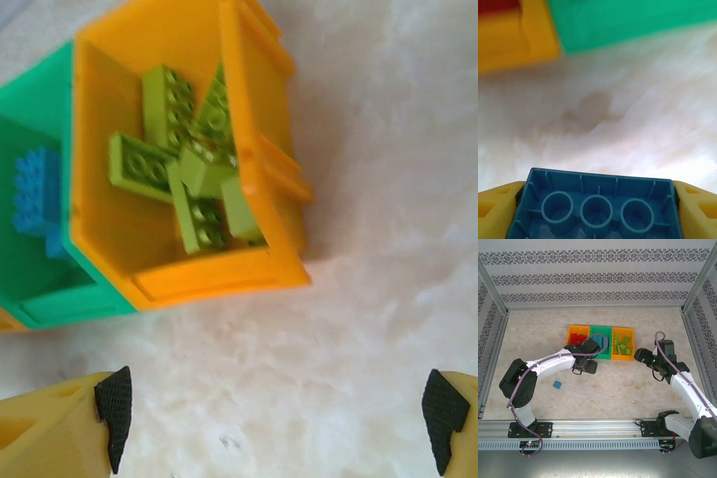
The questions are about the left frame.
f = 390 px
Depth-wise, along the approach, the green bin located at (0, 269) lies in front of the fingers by 183 millimeters.
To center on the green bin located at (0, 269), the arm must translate left.
